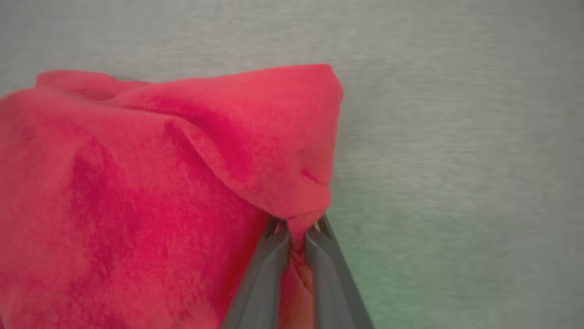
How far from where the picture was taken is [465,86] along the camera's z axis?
0.461ft

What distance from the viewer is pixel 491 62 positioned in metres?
0.14

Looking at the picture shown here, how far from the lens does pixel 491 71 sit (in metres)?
0.14

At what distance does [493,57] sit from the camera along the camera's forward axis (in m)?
0.14

